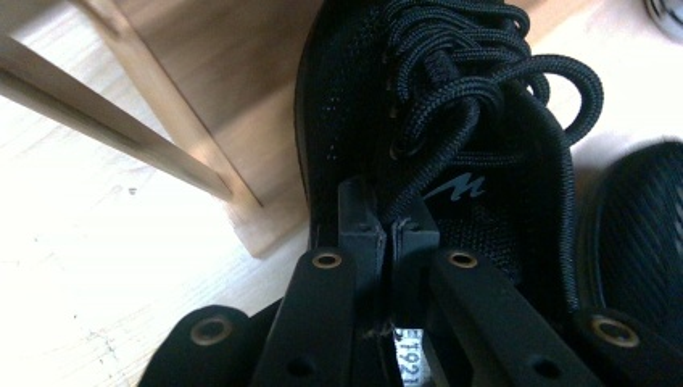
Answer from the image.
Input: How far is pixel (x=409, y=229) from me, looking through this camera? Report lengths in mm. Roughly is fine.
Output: Around 81mm.
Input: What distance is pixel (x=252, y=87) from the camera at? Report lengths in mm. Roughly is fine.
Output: Around 227mm.
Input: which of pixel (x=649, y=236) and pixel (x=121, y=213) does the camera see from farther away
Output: Pixel (x=121, y=213).
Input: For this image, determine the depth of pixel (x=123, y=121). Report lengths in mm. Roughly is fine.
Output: Around 110mm.
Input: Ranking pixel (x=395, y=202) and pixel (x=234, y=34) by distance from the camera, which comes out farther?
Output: Pixel (x=234, y=34).
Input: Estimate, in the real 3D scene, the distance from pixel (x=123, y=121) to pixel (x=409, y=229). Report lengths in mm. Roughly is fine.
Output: Around 95mm.
